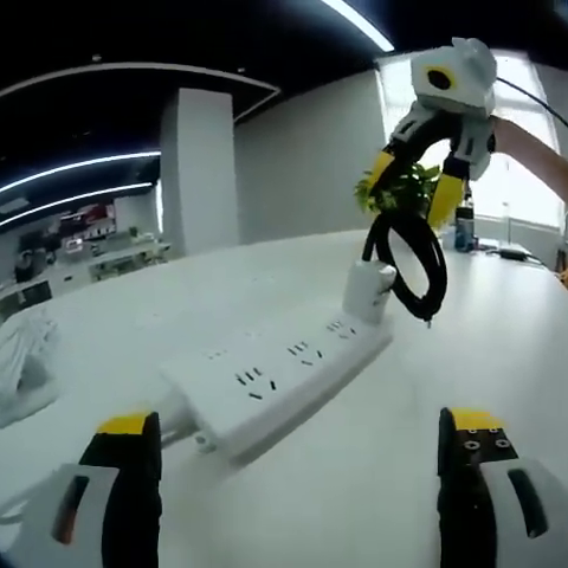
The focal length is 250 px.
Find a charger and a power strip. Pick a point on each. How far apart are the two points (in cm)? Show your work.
Charger: pixel (368, 292), depth ~ 21.4 cm
Power strip: pixel (282, 381), depth ~ 15.3 cm
Difference in the image plane ~ 9.3 cm
Depth difference = 21.4 - 15.3 = 6.1 cm
Distance = sqrt(difference in the image plane**2 + depth difference**2) = sqrt(9.3**2 + 6.1**2) = 11.1 cm
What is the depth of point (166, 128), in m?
2.166
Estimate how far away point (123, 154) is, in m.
3.123
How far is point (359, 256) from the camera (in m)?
0.667
